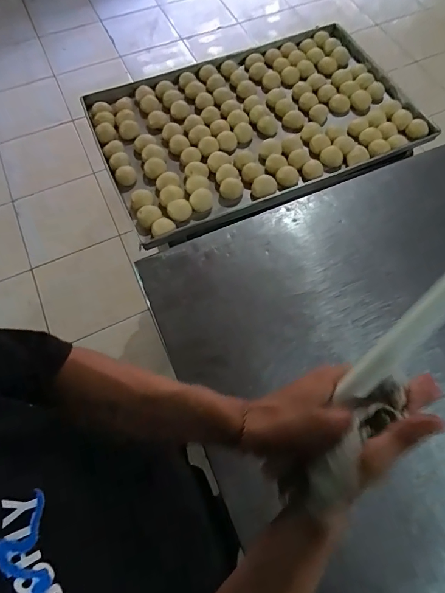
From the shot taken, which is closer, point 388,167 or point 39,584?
point 39,584

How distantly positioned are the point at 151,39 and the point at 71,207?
134.3 centimetres

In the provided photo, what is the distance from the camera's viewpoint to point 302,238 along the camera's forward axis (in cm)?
69.1

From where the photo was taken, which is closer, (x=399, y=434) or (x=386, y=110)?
(x=399, y=434)

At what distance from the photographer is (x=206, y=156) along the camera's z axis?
77.4 cm

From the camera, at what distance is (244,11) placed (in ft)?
7.439

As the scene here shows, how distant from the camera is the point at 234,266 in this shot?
0.676m

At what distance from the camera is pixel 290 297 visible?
2.131 ft

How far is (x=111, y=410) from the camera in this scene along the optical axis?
348mm

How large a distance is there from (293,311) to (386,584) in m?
0.393

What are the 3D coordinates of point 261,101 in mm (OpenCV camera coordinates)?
(94, -467, 839)

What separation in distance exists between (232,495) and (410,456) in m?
0.271

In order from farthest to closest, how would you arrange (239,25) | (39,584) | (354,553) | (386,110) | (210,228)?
1. (239,25)
2. (386,110)
3. (210,228)
4. (354,553)
5. (39,584)

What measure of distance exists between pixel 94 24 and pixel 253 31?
1.035 m

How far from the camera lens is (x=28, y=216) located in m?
1.720

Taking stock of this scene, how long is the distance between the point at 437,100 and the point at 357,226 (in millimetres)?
1900

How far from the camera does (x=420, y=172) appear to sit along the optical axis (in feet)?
2.362

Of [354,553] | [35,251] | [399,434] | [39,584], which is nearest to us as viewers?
[39,584]

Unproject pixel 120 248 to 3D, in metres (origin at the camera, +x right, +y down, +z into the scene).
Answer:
(-0.469, -0.228, 1.685)

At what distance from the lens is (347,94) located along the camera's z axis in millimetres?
840

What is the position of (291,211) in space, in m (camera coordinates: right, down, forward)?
(0.139, -0.172, 0.717)

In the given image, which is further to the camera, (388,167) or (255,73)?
(255,73)

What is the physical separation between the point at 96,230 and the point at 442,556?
163.7cm
